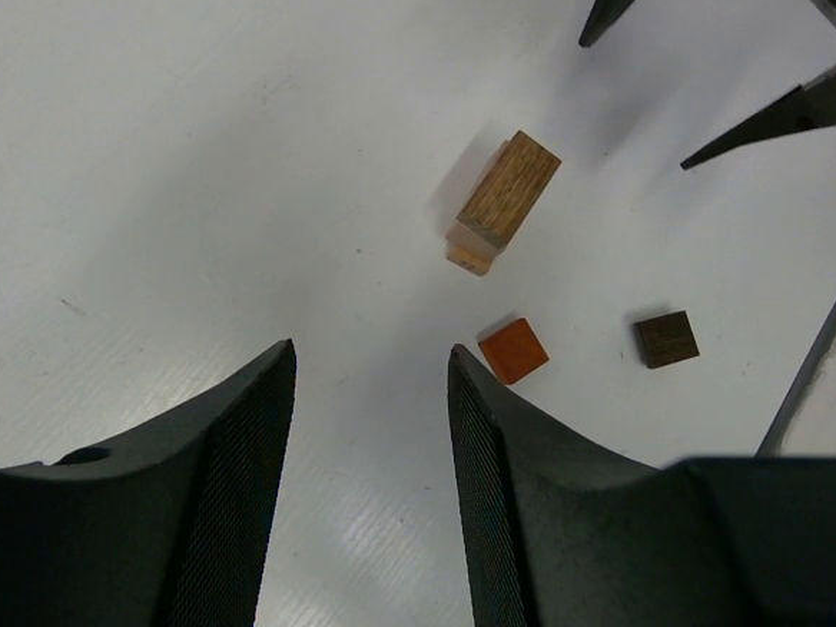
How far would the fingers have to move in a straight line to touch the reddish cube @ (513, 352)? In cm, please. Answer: About 20 cm from the reddish cube @ (513, 352).
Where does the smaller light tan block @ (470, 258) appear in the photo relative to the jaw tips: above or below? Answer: The smaller light tan block @ (470, 258) appears above the jaw tips in the photo.
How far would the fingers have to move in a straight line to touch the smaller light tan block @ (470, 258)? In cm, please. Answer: About 19 cm from the smaller light tan block @ (470, 258).
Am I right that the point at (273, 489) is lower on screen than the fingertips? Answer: Yes.
